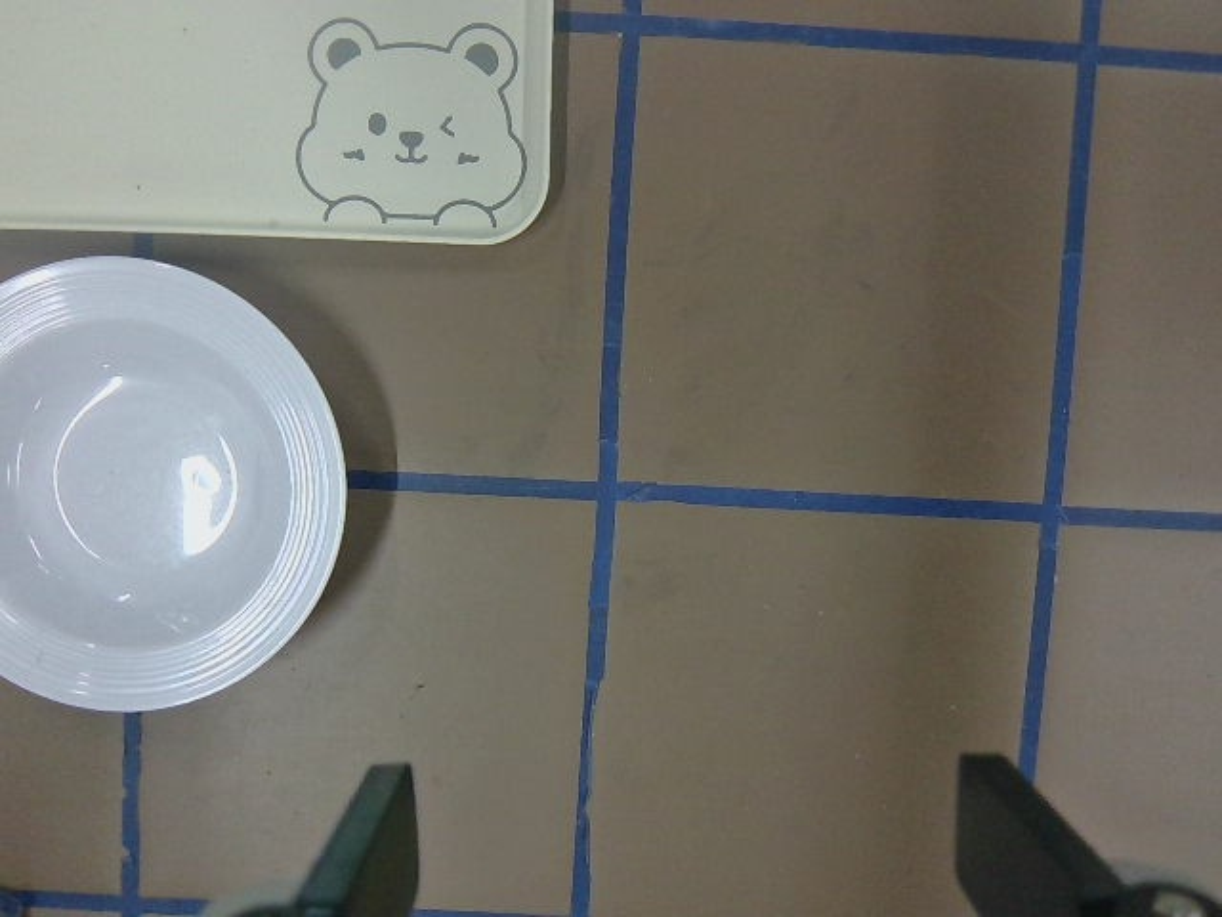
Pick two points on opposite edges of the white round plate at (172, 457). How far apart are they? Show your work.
Physical span ≈ 22.0 cm
Opposite edges: (172, 268), (172, 703)
Apparent span = 703 - 268 = 435 px
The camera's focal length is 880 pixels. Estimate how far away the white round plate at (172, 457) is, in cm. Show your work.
Depth = focal length · physical span / apparent span = 880 · 22.0 / 435 = 44.5 cm
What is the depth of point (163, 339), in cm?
44.2
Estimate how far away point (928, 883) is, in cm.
48.9
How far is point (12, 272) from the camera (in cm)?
45.4
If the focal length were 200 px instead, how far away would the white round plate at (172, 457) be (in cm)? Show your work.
Depth = focal length · physical span / apparent span = 200 · 22.0 / 435 = 10.1 cm
